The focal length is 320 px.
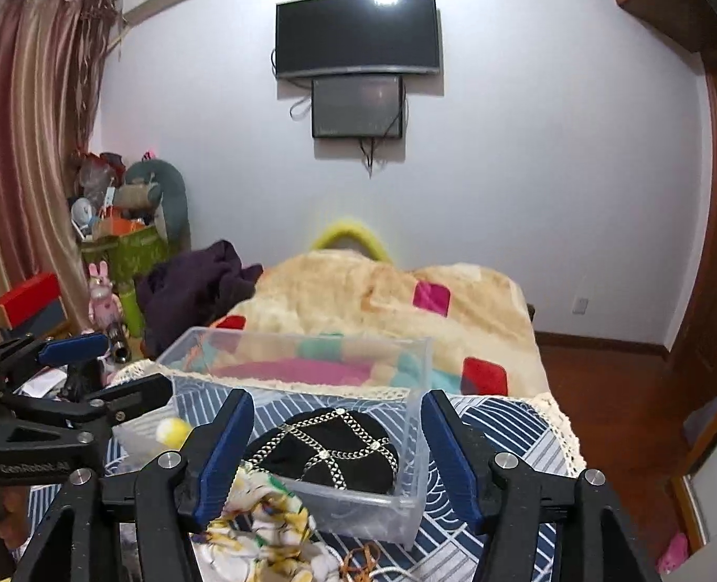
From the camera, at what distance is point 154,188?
139.9cm

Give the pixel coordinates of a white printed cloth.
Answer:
(271, 562)

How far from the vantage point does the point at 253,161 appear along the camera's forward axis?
4.826 ft

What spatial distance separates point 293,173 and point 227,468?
5.086 ft

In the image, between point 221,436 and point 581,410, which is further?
point 581,410

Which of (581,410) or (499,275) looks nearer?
(499,275)

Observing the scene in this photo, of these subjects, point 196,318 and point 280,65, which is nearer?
point 196,318

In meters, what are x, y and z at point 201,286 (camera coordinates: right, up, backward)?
(-0.361, 0.016, -0.688)

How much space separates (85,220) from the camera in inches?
51.81

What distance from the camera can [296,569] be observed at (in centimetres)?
11.5

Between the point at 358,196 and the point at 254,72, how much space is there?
2.760 feet

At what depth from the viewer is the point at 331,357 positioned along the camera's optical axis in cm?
30.7

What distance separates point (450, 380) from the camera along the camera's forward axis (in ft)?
1.725

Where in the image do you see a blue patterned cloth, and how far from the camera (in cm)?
[497, 416], 26.1 cm

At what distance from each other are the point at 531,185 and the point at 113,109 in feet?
8.020

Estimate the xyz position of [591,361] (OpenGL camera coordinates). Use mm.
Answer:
(1329, -358, -1451)

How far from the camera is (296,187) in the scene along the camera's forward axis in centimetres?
149.9

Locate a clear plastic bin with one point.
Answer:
[413, 500]

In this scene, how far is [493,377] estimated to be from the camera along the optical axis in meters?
0.506

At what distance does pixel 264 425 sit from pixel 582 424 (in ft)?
4.589
